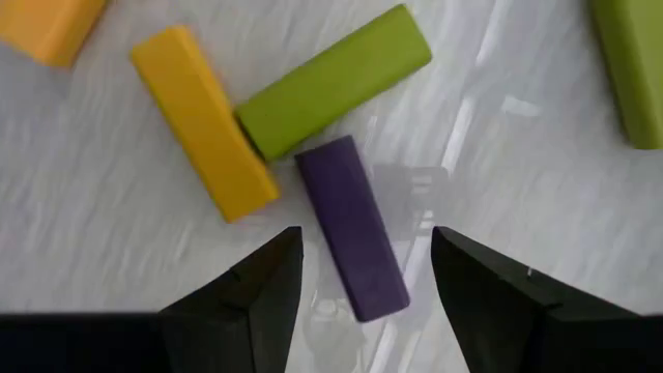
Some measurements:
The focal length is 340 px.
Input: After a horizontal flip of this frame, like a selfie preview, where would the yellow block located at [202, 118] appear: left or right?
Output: right
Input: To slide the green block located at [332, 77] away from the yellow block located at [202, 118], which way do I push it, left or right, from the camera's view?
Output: right
